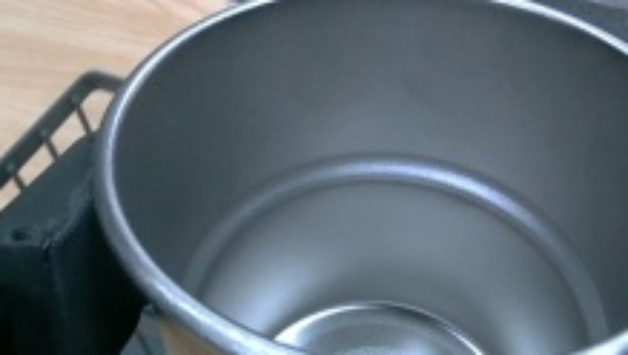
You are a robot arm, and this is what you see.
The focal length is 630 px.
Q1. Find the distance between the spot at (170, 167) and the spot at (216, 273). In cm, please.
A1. 2.4 cm

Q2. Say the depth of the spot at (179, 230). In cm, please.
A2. 9.2 cm

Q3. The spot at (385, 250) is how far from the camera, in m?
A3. 0.129 m

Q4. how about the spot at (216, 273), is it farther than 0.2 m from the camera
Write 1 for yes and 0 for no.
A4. 0

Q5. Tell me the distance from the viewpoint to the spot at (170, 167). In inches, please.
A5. 3.5 in

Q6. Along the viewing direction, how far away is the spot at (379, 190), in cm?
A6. 12.2 cm

